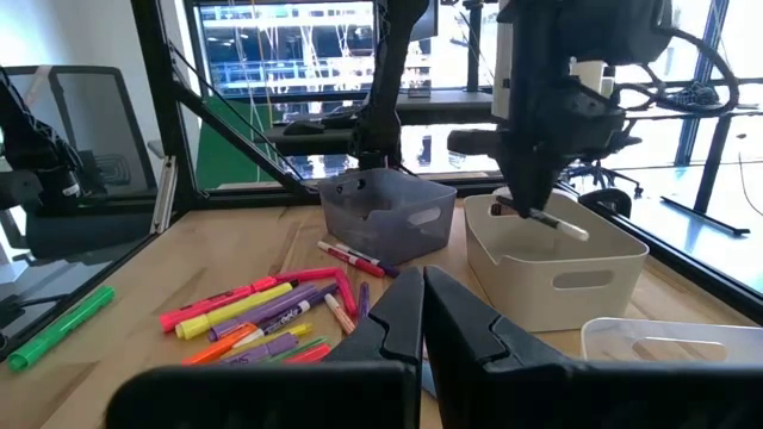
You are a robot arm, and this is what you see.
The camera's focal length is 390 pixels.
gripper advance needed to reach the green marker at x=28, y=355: 181 millimeters
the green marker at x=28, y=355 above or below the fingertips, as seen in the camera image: below
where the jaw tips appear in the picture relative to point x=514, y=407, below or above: above
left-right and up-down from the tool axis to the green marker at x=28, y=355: left by 334 millimeters / down by 183 millimeters
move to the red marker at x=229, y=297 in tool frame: left by 185 millimeters / down by 177 millimeters / forward by 268 millimeters
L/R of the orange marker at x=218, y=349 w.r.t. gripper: left
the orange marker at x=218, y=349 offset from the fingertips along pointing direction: 188 millimeters
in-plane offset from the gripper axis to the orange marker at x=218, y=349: left by 165 millimeters / down by 182 millimeters
